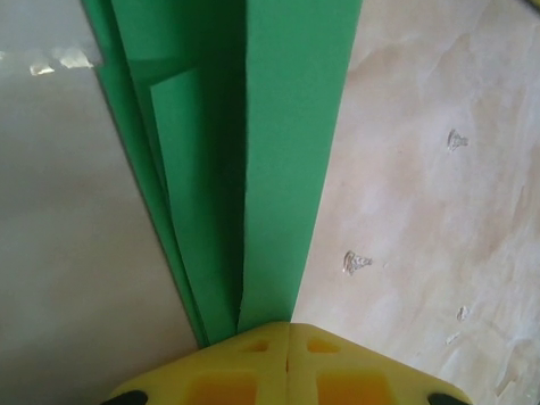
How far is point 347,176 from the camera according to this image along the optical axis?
0.100 meters

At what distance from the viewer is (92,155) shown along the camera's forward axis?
6.1 centimetres

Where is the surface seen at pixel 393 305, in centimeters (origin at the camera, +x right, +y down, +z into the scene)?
(3.6, 3.0, 12.9)

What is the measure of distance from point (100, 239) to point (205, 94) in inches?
1.02

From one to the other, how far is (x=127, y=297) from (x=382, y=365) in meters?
0.042

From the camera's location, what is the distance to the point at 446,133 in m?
0.128

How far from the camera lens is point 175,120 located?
0.066 m

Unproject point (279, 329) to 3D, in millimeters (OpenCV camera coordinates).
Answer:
(2, 24, 87)

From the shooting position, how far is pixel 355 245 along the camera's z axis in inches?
4.28

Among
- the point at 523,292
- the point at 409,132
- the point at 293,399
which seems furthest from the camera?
the point at 523,292

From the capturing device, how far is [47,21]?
5.3 cm

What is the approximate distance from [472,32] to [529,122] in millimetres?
68

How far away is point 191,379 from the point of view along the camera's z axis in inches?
2.75

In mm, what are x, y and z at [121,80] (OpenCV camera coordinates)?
(-20, -17, 61)

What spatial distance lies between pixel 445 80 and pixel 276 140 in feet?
0.227

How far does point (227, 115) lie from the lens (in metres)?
0.071

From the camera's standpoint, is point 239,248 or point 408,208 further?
point 408,208

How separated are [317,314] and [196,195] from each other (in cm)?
4.8

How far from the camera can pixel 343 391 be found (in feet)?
0.237

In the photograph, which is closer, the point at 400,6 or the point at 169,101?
the point at 169,101

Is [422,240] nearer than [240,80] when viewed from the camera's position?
No

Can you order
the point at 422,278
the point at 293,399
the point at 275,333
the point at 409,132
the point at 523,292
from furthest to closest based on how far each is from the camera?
the point at 523,292 > the point at 422,278 > the point at 409,132 > the point at 275,333 > the point at 293,399
